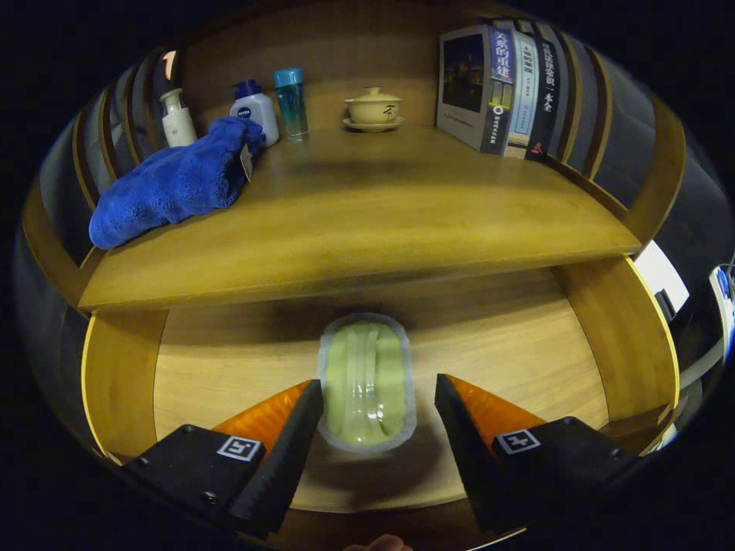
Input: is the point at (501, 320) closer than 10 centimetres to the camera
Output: no
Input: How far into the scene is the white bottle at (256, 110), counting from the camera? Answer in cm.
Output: 23.5 centimetres
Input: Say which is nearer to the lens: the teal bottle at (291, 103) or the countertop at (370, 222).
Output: the countertop
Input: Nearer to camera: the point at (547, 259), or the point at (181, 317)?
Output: the point at (547, 259)
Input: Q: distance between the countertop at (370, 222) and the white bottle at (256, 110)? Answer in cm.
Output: 29.3 centimetres
